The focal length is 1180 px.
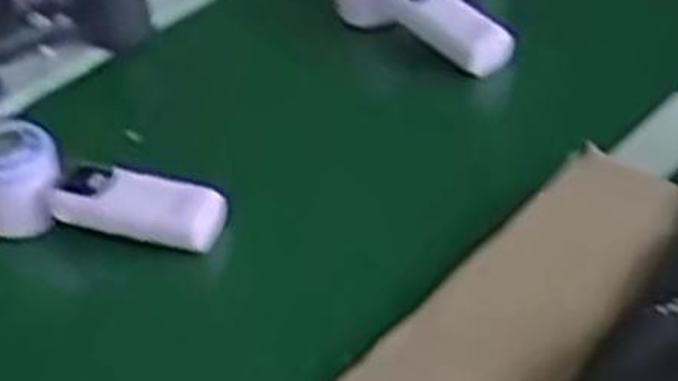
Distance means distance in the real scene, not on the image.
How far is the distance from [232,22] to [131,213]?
0.28 m

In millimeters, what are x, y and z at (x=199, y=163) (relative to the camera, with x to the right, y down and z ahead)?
(-126, -25, 1076)

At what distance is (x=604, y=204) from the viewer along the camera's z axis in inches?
27.02

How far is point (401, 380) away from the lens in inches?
24.65

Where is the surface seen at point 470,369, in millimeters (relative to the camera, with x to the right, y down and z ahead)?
(70, 94, 621)

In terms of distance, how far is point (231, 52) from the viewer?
39.18 inches

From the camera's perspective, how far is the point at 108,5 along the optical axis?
3.078 feet

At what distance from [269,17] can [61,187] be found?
27.6 centimetres

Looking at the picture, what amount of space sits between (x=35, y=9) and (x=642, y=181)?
0.50m

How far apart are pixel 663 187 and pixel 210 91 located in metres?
0.46

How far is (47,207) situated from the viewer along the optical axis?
74.6 cm

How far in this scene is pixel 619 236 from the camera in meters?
0.68

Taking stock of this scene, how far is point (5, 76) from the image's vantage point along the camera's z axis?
36.46 inches

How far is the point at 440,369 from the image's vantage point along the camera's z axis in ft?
2.05

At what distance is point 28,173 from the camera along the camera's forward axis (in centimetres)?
74.9

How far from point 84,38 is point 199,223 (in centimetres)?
28.1

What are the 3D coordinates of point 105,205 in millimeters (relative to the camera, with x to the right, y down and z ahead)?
(-144, 9, 742)

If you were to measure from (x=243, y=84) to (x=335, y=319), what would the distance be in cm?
25.8
